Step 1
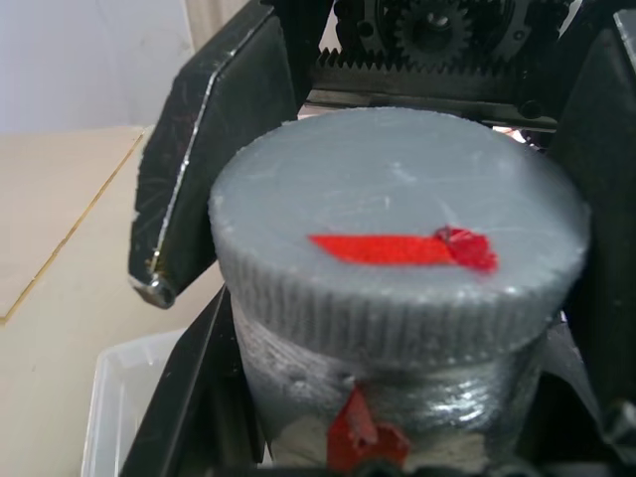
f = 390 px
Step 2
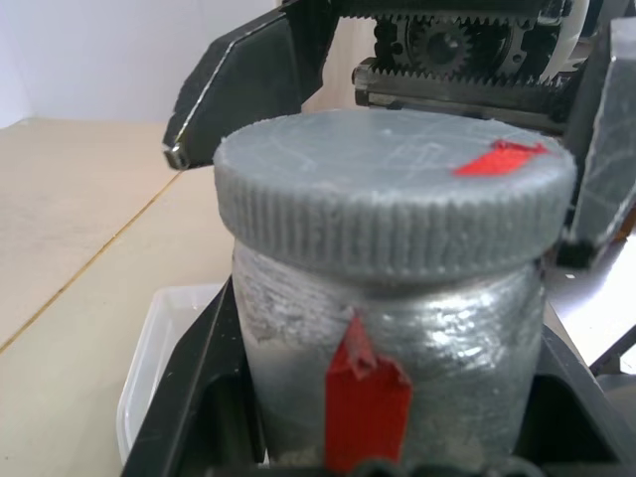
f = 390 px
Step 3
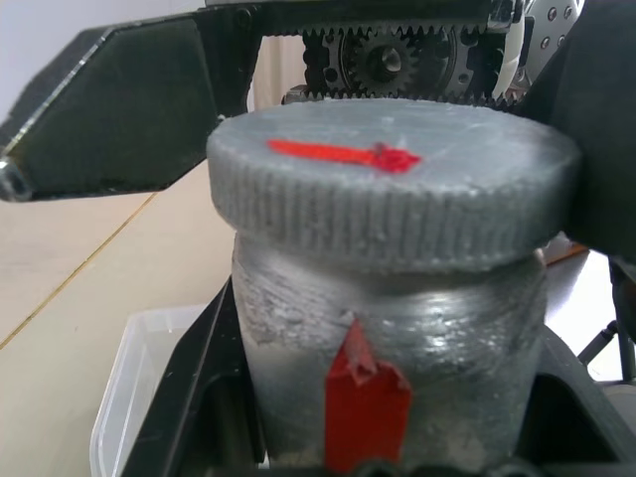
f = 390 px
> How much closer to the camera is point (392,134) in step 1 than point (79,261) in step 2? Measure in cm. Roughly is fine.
26 cm
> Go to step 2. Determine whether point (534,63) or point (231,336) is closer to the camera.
Point (231,336)
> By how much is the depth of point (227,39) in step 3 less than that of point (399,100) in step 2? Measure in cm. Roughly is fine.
3 cm
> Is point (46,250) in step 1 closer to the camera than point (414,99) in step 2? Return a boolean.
False
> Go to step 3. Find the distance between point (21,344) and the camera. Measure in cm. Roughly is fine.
Around 26 cm
